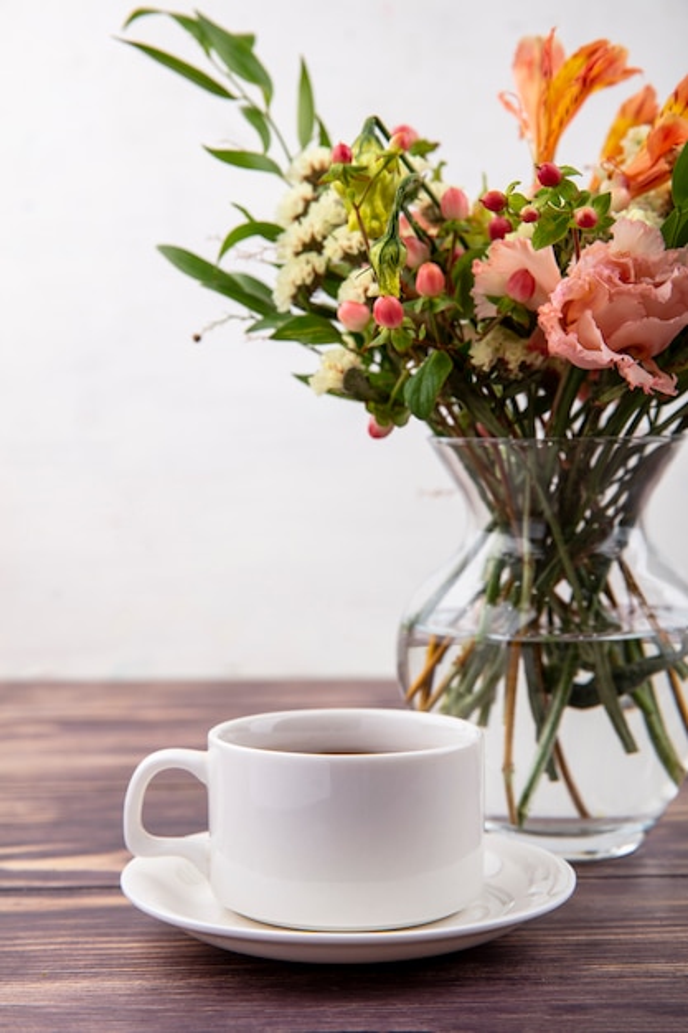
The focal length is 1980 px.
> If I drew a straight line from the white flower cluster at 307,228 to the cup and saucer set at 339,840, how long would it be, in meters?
0.238 meters
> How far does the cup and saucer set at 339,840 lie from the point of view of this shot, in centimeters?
60.7 centimeters
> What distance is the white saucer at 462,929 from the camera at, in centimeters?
59.5 centimeters
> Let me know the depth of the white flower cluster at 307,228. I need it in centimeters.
72.8 centimeters
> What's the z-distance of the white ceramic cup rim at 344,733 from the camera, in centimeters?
67.8 centimeters
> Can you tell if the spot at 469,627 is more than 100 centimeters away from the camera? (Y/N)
N
